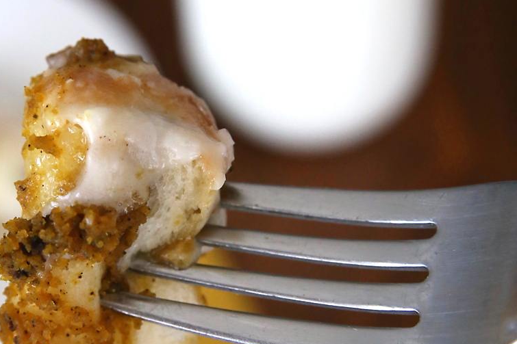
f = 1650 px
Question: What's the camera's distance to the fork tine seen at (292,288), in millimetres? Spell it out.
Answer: Two hundred forty-seven millimetres.

